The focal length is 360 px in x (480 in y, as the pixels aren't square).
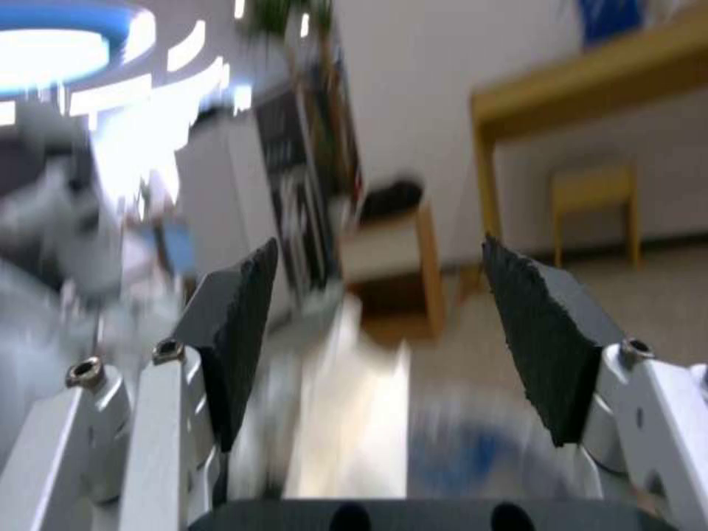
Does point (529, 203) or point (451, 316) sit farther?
point (529, 203)

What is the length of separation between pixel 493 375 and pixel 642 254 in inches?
36.77

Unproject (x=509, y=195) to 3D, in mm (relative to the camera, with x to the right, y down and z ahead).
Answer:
(798, -268, 1854)

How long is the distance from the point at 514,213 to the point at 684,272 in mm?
714

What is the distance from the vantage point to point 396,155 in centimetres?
221.4

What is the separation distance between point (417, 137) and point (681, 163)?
1247 millimetres

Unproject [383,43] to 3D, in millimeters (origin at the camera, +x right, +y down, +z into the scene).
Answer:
(168, -984, 2121)

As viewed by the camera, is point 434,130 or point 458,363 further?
point 434,130

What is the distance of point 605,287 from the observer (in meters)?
1.339

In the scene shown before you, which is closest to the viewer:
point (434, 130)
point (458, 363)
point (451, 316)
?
point (458, 363)

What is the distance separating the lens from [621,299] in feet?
4.072

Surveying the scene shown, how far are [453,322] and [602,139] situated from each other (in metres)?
1.053

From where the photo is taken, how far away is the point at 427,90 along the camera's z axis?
7.037 feet

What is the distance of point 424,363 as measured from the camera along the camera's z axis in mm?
1230

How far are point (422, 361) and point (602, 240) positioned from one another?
1.101 m

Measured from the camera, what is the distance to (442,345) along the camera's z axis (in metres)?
1.297

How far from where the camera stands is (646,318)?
1.107 metres

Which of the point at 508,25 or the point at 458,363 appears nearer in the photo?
the point at 458,363

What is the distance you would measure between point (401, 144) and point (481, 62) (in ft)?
1.824

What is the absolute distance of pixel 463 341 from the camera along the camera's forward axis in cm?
126.7

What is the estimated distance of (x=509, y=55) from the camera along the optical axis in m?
1.919

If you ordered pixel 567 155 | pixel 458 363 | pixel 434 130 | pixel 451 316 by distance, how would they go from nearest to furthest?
pixel 458 363, pixel 451 316, pixel 567 155, pixel 434 130

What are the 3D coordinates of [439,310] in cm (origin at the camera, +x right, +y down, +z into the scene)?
(36.1, 14.7, 153.7)
